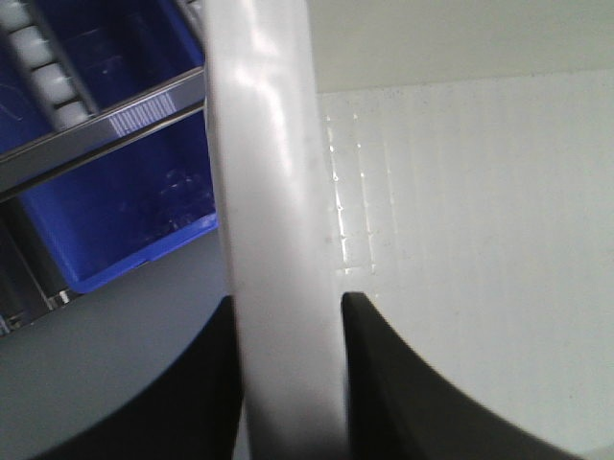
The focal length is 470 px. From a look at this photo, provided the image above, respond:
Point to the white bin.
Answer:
(480,220)

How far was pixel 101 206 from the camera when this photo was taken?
890 mm

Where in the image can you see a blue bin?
(135,216)

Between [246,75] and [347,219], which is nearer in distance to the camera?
[246,75]

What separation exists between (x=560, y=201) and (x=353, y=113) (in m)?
0.15

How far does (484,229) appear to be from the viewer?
306 mm

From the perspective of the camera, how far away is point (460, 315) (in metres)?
0.30

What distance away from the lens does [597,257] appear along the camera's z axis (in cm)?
32.1

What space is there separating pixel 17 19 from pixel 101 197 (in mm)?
505

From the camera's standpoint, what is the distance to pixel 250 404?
0.269ft

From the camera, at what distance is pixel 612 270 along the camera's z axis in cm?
32.0

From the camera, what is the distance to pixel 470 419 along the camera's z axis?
68 millimetres

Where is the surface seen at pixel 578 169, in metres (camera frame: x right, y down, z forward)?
(0.191, -0.027, 0.322)

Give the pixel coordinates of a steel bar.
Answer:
(87, 144)

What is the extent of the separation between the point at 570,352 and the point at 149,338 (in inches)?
31.89

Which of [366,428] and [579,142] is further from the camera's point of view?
[579,142]

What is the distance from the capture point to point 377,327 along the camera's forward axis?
9.8 centimetres

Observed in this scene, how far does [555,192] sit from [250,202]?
0.963 feet

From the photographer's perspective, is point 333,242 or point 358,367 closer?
point 358,367

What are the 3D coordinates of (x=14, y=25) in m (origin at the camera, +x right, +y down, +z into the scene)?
(-0.249, -0.163, 0.422)
